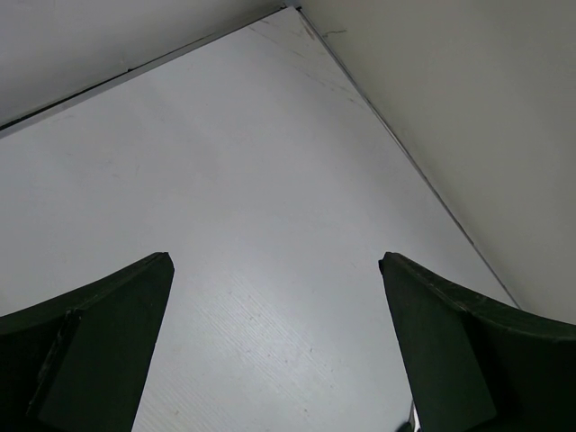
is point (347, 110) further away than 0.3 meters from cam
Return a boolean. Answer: True
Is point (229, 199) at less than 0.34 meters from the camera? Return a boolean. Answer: False
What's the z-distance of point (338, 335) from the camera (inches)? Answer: Around 19.8 inches
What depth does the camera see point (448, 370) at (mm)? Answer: Around 90 millimeters
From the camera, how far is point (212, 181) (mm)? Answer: Around 463 millimeters
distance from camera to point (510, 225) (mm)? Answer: Around 679 millimeters
